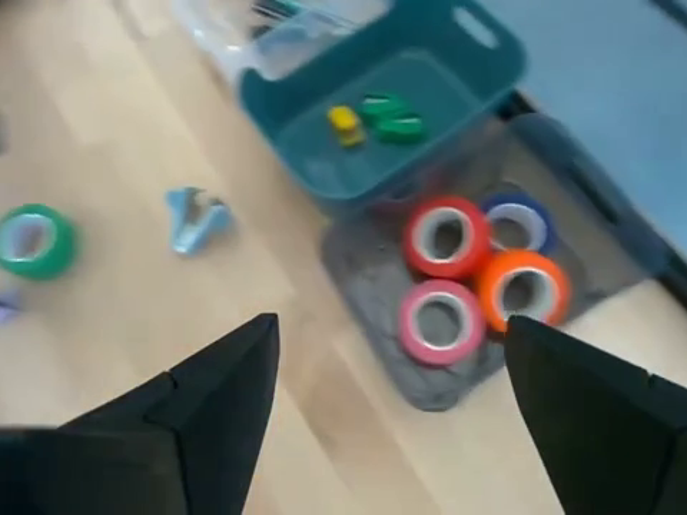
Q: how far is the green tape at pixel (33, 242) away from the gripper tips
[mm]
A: The distance separating the green tape at pixel (33, 242) from the fingertips is 403 mm.
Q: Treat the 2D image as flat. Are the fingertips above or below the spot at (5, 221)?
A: The fingertips appear below the spot at (5, 221) in the 2D image.
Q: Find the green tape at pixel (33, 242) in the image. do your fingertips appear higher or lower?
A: The fingertips are lower in the image.
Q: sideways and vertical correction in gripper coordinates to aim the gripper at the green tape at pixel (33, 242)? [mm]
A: To line the gripper up with the green tape at pixel (33, 242) in its own frame, it should move 285 mm left and 73 mm down.
